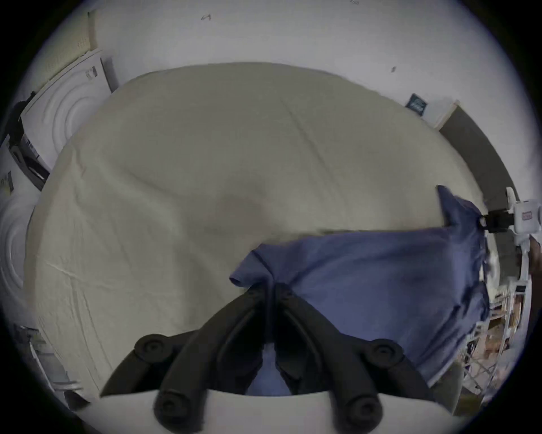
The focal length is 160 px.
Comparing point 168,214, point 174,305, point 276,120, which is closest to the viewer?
point 174,305

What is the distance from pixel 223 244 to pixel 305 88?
18.48 inches

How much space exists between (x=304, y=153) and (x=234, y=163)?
0.101m

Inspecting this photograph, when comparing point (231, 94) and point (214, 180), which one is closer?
point (214, 180)

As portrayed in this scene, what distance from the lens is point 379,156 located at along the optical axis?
25.4 centimetres

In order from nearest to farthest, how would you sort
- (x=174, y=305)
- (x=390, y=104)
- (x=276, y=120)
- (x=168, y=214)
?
(x=174, y=305)
(x=168, y=214)
(x=276, y=120)
(x=390, y=104)

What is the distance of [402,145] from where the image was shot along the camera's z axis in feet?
1.004

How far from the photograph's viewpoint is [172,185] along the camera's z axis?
17.3 centimetres

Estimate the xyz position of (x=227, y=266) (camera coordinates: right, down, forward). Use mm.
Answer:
(-42, 47, 147)

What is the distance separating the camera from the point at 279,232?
167 mm

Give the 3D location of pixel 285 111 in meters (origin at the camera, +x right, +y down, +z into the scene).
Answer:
(0.027, -0.207, 0.267)

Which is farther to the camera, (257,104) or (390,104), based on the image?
(390,104)

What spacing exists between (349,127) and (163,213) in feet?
1.192

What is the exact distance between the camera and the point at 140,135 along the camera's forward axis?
8.11 inches

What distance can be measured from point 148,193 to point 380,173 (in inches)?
14.04

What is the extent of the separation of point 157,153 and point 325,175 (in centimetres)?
24.9

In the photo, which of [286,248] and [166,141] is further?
[166,141]

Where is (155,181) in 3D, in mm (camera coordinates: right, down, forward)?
(-153, -48, 172)

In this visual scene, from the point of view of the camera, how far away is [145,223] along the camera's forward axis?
15.1 centimetres

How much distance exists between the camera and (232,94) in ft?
0.930

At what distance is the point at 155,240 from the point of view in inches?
5.72

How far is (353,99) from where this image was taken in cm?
38.5

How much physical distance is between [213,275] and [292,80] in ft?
1.819
